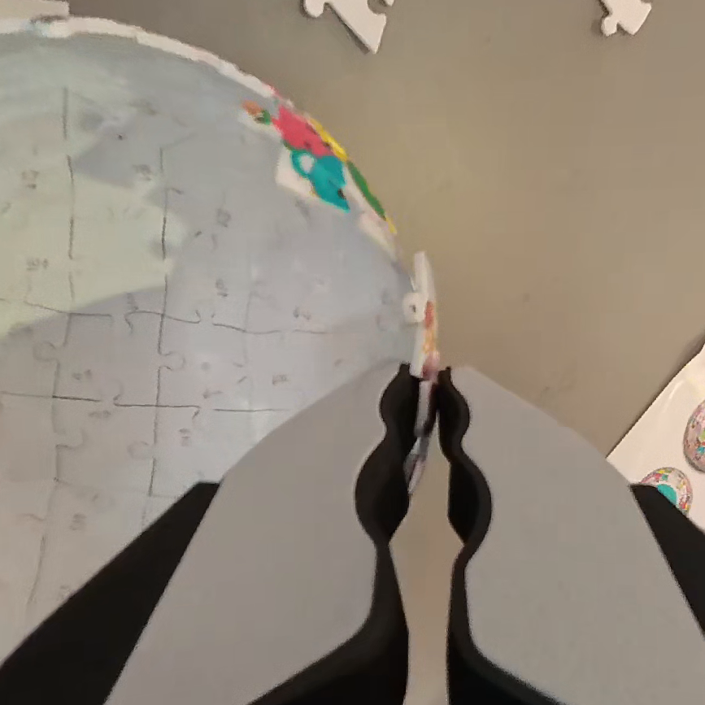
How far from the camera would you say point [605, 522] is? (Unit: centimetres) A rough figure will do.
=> 8 cm
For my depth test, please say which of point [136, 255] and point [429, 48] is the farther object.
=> Point [429, 48]
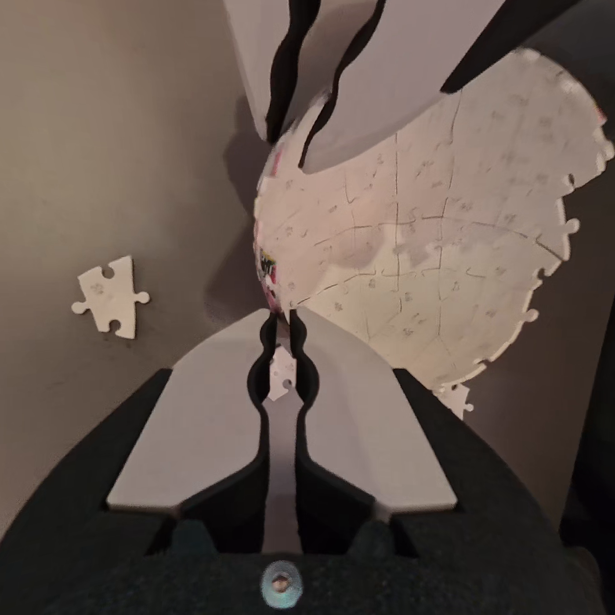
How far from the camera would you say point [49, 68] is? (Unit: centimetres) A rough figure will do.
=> 16 cm
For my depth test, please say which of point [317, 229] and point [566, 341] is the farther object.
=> Point [566, 341]
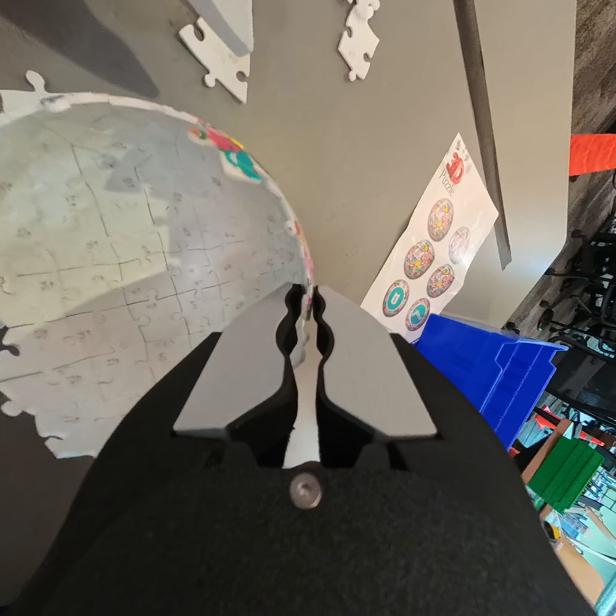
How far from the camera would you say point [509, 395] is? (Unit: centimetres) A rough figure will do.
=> 43 cm
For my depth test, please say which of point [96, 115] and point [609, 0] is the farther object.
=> Point [609, 0]
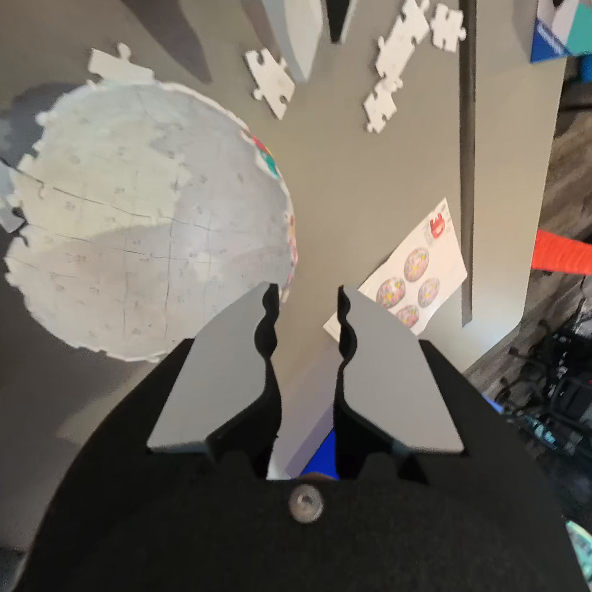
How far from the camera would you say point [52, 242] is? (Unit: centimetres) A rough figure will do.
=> 15 cm
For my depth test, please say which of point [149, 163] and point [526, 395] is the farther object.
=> Point [526, 395]
